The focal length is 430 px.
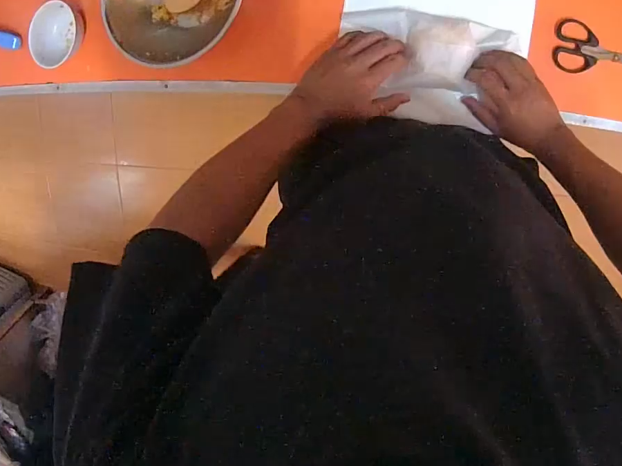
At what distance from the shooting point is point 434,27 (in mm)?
437

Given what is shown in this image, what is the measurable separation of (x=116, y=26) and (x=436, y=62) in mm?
408

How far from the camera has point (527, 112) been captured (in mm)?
433

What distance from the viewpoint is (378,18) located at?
470 millimetres

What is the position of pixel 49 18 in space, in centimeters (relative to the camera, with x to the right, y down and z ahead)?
(-40.4, -30.0, 48.5)

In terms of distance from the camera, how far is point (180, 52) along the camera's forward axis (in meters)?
0.496

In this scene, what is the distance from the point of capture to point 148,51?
485mm

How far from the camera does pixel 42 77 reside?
56.2 cm

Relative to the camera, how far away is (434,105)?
19.77 inches

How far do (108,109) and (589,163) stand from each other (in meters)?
1.507

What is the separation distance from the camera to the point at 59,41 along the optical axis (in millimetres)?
507

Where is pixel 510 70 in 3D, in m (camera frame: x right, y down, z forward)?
(0.234, -0.191, 0.435)

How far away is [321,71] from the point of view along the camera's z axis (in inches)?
17.99

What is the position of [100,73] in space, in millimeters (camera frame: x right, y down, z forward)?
(-323, -226, 546)
